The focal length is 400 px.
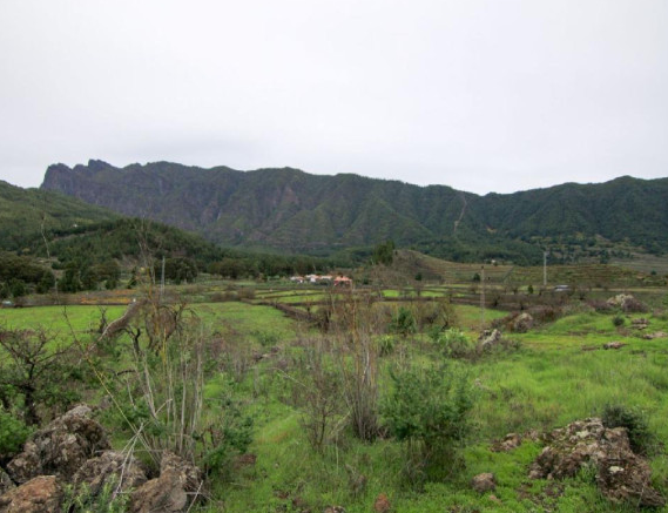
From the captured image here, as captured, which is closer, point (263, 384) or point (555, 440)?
point (555, 440)

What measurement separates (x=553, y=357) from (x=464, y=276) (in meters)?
70.1

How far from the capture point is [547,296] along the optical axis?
39.7 metres

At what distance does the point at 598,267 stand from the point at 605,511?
7392 centimetres

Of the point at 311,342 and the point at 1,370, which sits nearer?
the point at 1,370

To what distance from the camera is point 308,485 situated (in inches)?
209

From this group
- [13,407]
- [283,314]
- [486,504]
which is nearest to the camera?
[486,504]

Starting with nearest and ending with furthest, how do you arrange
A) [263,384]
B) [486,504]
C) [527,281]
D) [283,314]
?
1. [486,504]
2. [263,384]
3. [283,314]
4. [527,281]

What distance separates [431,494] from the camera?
4950mm

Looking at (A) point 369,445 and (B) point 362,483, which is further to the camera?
(A) point 369,445

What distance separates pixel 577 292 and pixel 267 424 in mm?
40889

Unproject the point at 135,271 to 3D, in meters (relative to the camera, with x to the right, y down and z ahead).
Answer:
(-2.64, 0.21, 5.28)

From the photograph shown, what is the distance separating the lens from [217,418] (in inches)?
248

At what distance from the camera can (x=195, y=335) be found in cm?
626

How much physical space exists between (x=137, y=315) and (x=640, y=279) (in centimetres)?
6648

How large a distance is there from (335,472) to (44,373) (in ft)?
17.3

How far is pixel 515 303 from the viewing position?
38258 mm

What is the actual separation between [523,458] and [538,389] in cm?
345

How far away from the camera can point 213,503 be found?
4.93 m

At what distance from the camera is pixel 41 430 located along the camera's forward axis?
17.4ft

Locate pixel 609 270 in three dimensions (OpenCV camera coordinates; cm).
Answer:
(4336, 226, 6345)

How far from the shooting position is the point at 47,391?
659 cm

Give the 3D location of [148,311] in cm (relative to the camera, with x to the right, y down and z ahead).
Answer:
(-259, 77, 555)
